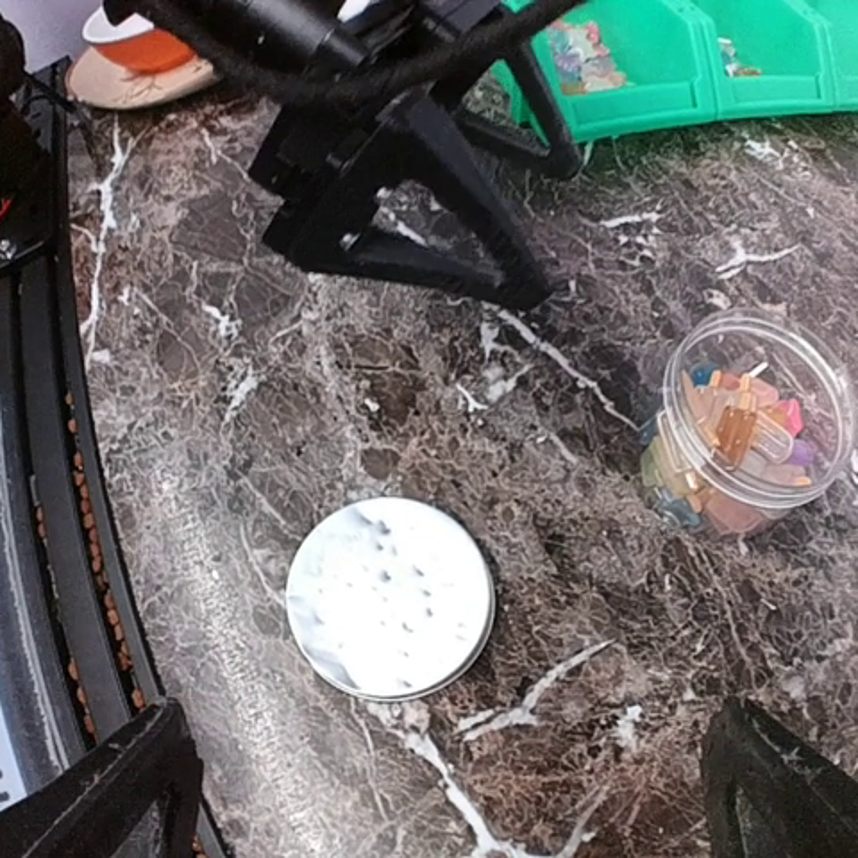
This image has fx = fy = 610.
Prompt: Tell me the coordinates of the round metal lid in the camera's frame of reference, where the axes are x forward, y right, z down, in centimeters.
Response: (23.6, -2.3, 6.7)

